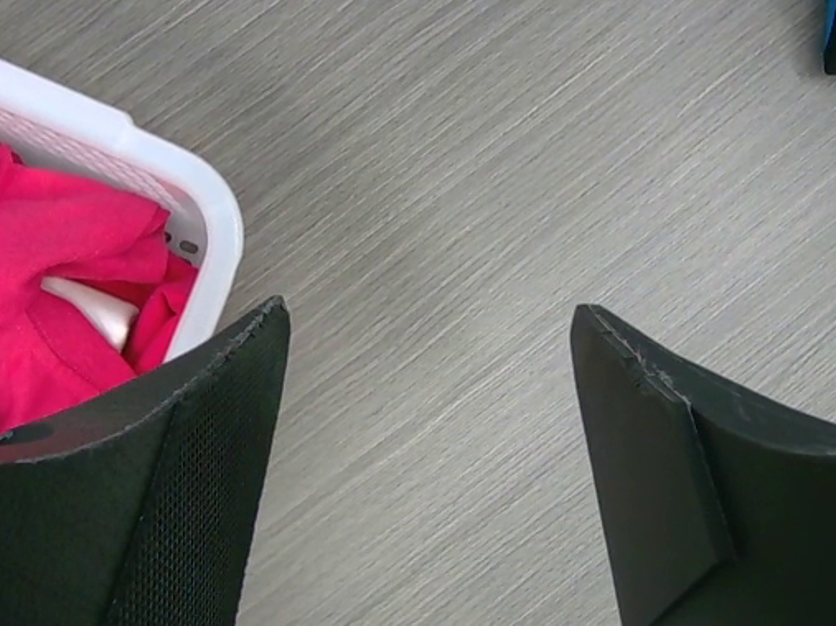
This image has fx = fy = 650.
**Question:** Going 14 cm along the direction the fingers point: short of the red cloth near (10,353) still? Reply YES or NO.
**Answer:** NO

**Question:** What's the along-axis gap between the gripper tips and the white basket near (61,130)?
**Answer:** approximately 11.3 cm

**Question:** For alignment with the red cloth near (10,353), what lateral step should the arm take?
**Answer:** 18.4 cm to the left

